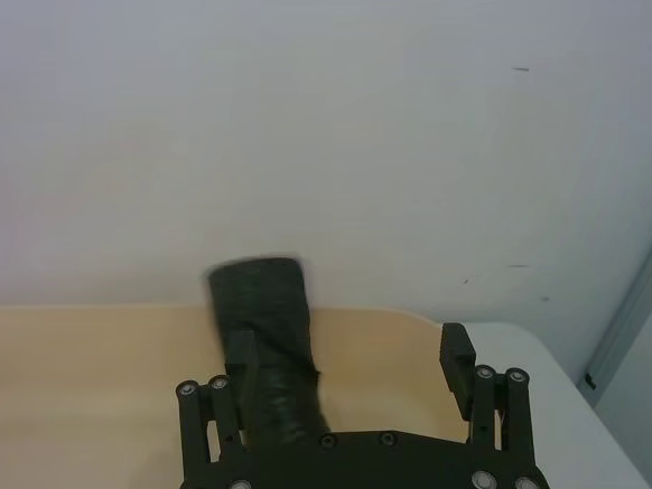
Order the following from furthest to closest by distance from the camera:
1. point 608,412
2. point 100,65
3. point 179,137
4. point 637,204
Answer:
point 608,412 → point 637,204 → point 179,137 → point 100,65

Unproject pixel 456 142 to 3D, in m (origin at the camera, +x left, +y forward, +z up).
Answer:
(-0.099, 0.334, 0.078)

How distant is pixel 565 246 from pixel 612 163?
8.4 cm

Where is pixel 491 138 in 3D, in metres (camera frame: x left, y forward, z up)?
(-0.127, 0.335, 0.082)

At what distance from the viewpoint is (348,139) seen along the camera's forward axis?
32.0 cm

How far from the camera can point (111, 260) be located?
34.4 centimetres

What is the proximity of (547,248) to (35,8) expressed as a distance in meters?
0.424

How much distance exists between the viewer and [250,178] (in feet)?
1.066

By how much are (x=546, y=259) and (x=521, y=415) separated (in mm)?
314

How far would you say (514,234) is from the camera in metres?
0.391

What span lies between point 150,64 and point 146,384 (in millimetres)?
216

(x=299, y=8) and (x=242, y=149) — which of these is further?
(x=242, y=149)

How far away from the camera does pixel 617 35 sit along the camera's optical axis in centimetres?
30.5

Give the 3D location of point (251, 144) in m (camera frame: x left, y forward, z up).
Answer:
(0.052, 0.311, 0.070)

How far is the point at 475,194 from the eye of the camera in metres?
0.362

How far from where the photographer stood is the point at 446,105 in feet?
1.037

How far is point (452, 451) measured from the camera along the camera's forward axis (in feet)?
0.352

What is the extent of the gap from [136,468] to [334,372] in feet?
0.474

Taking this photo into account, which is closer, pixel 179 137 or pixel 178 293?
pixel 179 137

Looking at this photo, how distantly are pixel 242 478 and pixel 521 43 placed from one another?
12.43 inches

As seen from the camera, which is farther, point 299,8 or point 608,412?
point 608,412

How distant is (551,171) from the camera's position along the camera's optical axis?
0.359 m

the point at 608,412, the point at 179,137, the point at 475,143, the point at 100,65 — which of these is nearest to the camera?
the point at 100,65
